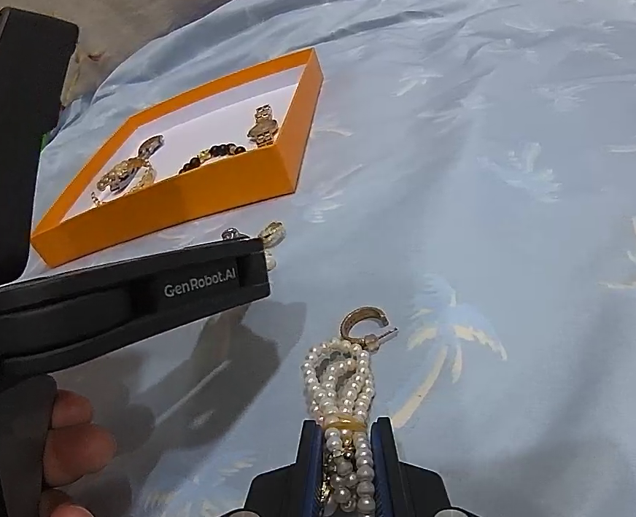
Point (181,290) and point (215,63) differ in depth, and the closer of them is point (181,290).
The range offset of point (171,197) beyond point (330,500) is 14.7 cm.
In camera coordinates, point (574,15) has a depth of 37.4 cm.
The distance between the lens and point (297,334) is 17.1 cm.
